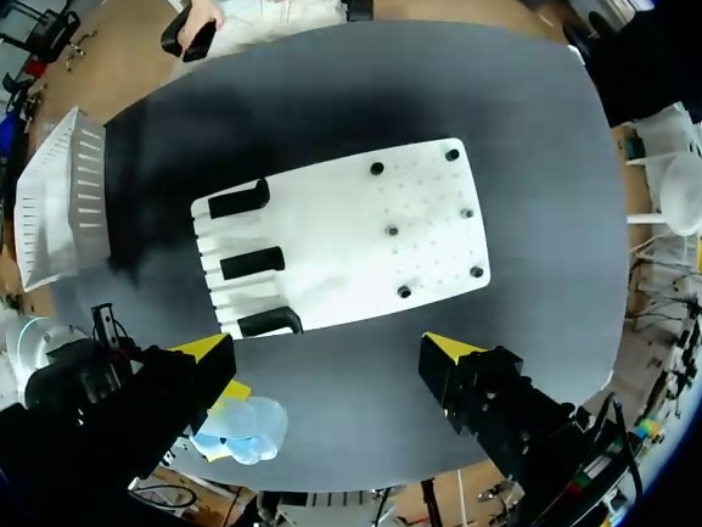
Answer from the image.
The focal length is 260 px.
Question: If I'm looking through this camera, how far away is the case at pixel [242, 430]?
Options: 1.8 inches | 3.4 inches
Answer: 3.4 inches

Question: Depth to the white board at pixel [361, 233], please.
Options: 16.3 inches | 5.6 inches | 9.5 inches | 28.0 inches
Answer: 9.5 inches

Question: Please report the distance between the lens and the point at [545, 290].
Options: 10.3 inches | 17.1 inches | 6.2 inches | 28.3 inches
Answer: 10.3 inches

Question: I want to know how far the point at [291, 422] is from the camera.
Options: 32.0 inches | 54.4 inches | 18.8 inches | 11.1 inches
Answer: 11.1 inches

Question: What distance separates the point at [416, 179] from the camera?
Options: 9.3 inches | 30.8 inches | 16.9 inches
Answer: 9.3 inches

Question: Where along the depth axis is the point at [454, 212], counting from the camera?
Options: 9.5 inches | 14.4 inches
Answer: 9.5 inches

Question: Say whether the point at [515, 143] is located less than 20 inches from the camera that shot this.
Options: No | Yes
Answer: Yes

